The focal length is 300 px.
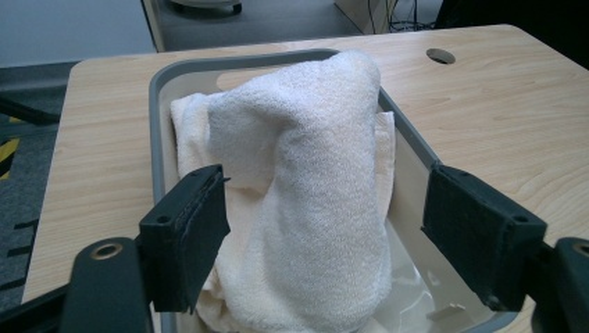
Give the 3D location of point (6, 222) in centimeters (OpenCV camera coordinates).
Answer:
(-82.3, 16.0, 85.5)

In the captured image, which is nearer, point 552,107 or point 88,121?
point 88,121

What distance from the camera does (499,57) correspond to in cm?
51.7

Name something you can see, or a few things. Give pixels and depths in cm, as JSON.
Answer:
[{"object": "bin", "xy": [156, 89], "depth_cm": 24.1}, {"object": "towel", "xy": [313, 139], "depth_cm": 15.9}]

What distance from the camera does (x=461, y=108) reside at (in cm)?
41.3

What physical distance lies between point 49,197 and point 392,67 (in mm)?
458

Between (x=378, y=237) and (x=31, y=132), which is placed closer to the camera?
(x=378, y=237)

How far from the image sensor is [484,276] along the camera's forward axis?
0.244 feet

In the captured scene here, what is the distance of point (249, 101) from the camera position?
0.563 feet

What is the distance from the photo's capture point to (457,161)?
1.139 ft

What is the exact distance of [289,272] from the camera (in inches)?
6.54

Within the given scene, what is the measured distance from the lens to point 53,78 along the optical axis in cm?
124.0

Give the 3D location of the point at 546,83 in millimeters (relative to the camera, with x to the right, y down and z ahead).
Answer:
(401, -132, 475)

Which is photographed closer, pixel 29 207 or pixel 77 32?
pixel 29 207

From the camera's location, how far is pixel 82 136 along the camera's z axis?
0.32 meters

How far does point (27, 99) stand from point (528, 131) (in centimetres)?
157.8

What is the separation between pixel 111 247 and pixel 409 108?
0.40 meters

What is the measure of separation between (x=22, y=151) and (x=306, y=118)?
1262 mm
